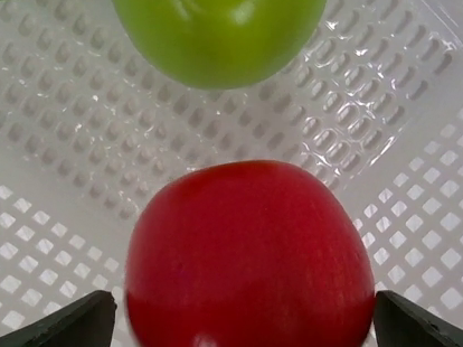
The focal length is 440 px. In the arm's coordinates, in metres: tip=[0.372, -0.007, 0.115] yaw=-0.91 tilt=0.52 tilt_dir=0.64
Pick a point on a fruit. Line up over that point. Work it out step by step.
Fruit: pixel (249, 277)
Spot straight below the gripper: (242, 298)
Error right in the image ≈ 0.002 m
Error up in the image ≈ 0.020 m
Image right, in the arm's axes = (cos(yaw), sin(yaw)) = (cos(-0.91), sin(-0.91)) = (0.614, -0.790)
Image up, in the arm's axes = (-sin(yaw), cos(yaw)) = (0.790, 0.614)
Move = error right * image right + error up * image up = 0.002 * (0.614, -0.790) + 0.020 * (0.790, 0.614) = (0.017, 0.011) m
Goal = tip + move = (0.372, -0.007) + (0.017, 0.011) = (0.389, 0.004) m
Length of the move = sqrt(0.017^2 + 0.011^2) = 0.02025 m
Lined up to begin with (within 0.02 m)? 0.02025 >= 0.02, so no
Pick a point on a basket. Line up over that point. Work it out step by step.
Basket: pixel (446, 94)
Spot straight below the gripper: (242, 298)
Error right in the image ≈ 0.097 m
Error up in the image ≈ 0.065 m
Image right, in the arm's axes = (cos(yaw), sin(yaw)) = (cos(-0.91), sin(-0.91)) = (0.614, -0.790)
Image up, in the arm's axes = (-sin(yaw), cos(yaw)) = (0.790, 0.614)
Move = error right * image right + error up * image up = 0.097 * (0.614, -0.790) + 0.065 * (0.790, 0.614) = (0.111, -0.037) m
Goal = tip + move = (0.372, -0.007) + (0.111, -0.037) = (0.483, -0.044) m
Length of the move = sqrt(0.111^2 + (-0.037)^2) = 0.117 m
Lined up to begin with (within 0.02 m)? 0.117 >= 0.02, so no
